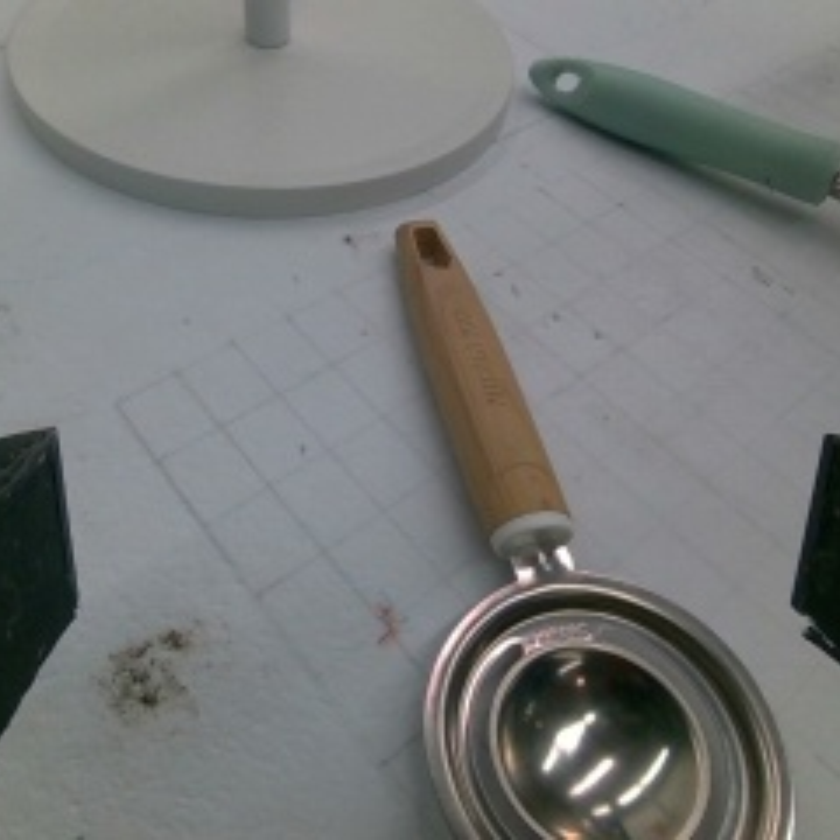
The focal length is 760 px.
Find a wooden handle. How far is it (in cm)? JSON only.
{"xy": [512, 488], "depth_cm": 18.4}
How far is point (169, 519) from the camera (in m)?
0.194
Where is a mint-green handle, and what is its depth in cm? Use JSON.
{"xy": [621, 99], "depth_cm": 29.8}
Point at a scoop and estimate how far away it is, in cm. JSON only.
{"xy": [600, 736], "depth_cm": 15.9}
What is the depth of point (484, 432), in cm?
19.4
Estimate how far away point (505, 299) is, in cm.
25.1
